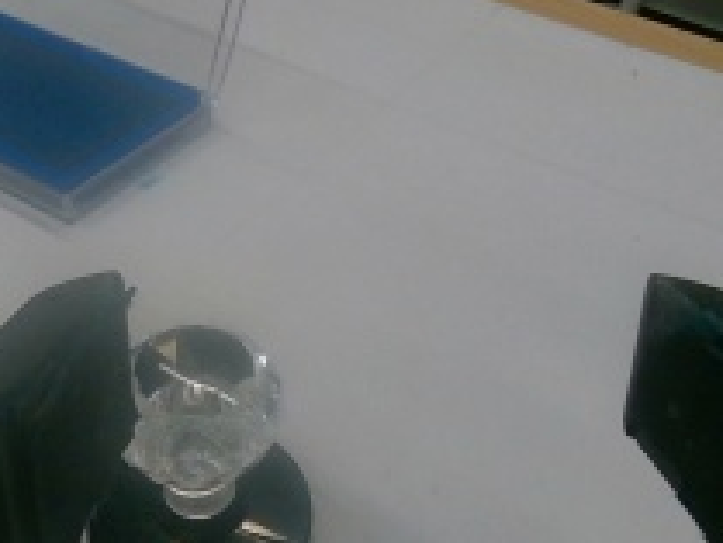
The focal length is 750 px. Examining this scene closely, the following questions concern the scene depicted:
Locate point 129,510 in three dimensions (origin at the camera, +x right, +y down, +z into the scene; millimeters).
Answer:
(-53, 54, 166)

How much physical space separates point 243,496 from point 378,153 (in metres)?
0.197

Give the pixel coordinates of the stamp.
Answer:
(198, 492)

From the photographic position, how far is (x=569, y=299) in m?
0.280

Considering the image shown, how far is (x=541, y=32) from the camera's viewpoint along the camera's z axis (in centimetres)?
45.2

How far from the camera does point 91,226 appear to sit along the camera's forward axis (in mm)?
277

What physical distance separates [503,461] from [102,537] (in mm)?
116

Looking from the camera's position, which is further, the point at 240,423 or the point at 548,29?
the point at 548,29

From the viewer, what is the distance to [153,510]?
0.540 ft

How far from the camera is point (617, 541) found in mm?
209

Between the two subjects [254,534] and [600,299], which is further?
[600,299]

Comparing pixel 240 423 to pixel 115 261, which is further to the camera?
pixel 115 261

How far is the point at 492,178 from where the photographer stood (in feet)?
1.088

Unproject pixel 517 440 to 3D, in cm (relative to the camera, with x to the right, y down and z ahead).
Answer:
(4.7, 5.2, 22.9)

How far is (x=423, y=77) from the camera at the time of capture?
15.43 inches

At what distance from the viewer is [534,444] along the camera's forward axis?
22.9cm

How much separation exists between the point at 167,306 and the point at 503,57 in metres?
0.256

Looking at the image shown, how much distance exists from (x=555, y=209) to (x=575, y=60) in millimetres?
146
